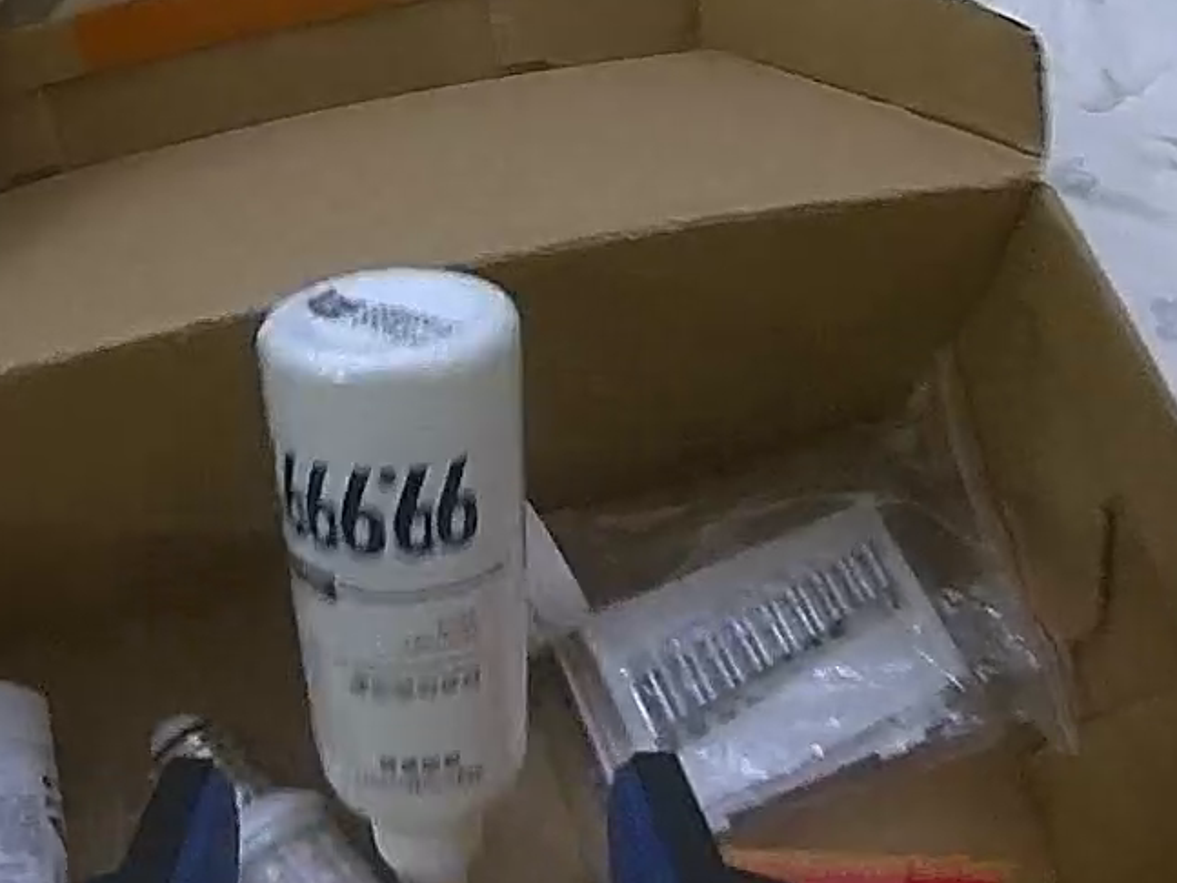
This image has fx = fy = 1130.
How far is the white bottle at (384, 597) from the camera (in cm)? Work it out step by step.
Physical span ≈ 3.8 cm
Endpoints: (293, 603), (531, 590)
Span in pixels = √((531 − 293)² + (603 − 590)²) = 238 px
Distance = focal length × physical span ÷ span in pixels = 1130 × 3.8 ÷ 238 = 18.0 cm
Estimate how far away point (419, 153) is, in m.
0.259
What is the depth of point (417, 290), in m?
0.168
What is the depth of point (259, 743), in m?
0.247
